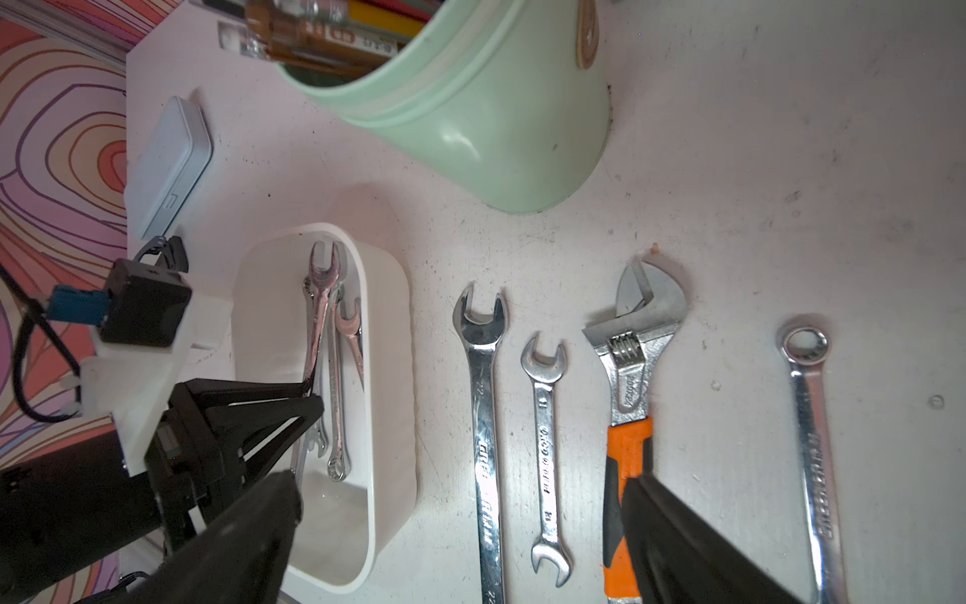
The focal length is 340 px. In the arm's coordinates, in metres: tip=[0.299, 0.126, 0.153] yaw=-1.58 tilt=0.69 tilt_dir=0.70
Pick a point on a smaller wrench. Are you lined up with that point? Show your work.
Smaller wrench: pixel (350, 325)
Going straight down, the gripper lands at: (573, 394)
Offset right in the image ≈ -0.202 m
Offset up in the image ≈ 0.038 m
Image right, in the arm's axes = (cos(yaw), sin(yaw)) = (cos(-1.58), sin(-1.58)) = (-0.009, -1.000)
Image up, in the arm's axes = (-sin(yaw), cos(yaw)) = (1.000, -0.009)
Move = offset right × image right + offset up × image up = -0.202 × (-0.009, -1.000) + 0.038 × (1.000, -0.009) = (0.040, 0.202) m
Target = tip + move = (0.299, 0.126) + (0.040, 0.202) = (0.339, 0.328) m
Length of the move = √(0.040² + 0.202²) = 0.206 m
Lined up (within 0.02 m)? 0.206 ≥ 0.02, so no
